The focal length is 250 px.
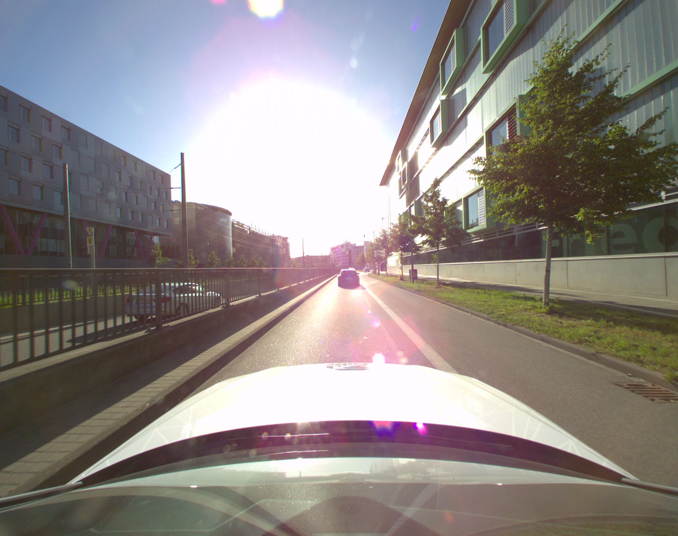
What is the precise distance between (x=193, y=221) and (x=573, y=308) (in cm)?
8958

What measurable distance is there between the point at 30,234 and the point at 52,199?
6130 millimetres

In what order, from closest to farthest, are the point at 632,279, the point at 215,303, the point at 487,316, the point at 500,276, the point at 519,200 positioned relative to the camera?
the point at 215,303 < the point at 487,316 < the point at 519,200 < the point at 632,279 < the point at 500,276

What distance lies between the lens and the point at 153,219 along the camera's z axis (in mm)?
61659

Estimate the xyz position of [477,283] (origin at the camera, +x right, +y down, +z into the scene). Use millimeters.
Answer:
(9319, 1136, 17645)

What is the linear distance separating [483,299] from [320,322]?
681 centimetres

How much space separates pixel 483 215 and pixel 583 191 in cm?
275

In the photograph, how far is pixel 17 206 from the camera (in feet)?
119

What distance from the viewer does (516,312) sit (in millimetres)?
7442

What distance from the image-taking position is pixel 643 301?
7.83m

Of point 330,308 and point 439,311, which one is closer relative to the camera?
point 439,311

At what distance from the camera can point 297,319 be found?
770 cm

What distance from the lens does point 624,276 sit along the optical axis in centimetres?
984

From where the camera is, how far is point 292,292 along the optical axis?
45.0 feet

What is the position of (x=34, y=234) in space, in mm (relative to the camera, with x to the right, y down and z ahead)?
(-47638, -4861, 39038)

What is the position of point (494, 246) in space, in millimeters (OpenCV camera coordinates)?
(15558, -2009, 26188)

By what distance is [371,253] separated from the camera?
45.9m

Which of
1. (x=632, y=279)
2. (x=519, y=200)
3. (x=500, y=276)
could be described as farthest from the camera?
(x=500, y=276)

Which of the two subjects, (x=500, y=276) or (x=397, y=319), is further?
(x=500, y=276)

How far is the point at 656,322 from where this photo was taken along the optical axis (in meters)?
5.58

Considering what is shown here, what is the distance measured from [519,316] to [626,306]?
136 inches

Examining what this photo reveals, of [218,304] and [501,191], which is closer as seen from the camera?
[218,304]

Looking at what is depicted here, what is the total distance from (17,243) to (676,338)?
61719mm
